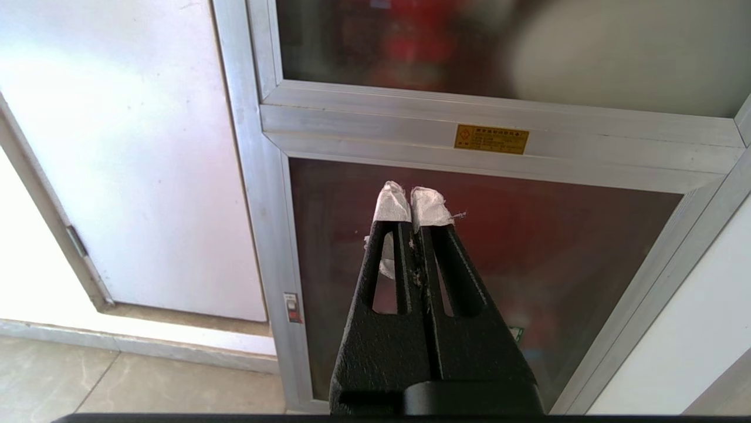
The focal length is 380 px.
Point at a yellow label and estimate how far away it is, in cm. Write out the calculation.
Position in the image: (501, 140)
Endpoints: (455, 135), (526, 142)
Apparent size = √((526 - 455)² + (142 - 135)²) = 71 px
Actual size ≈ 9.5 cm
Distance from the camera = focal length · actual size / apparent size = 380 · 9.5 / 71 = 50.8 cm
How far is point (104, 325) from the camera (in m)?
1.229
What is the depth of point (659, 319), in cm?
63.2
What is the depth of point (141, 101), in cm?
77.4
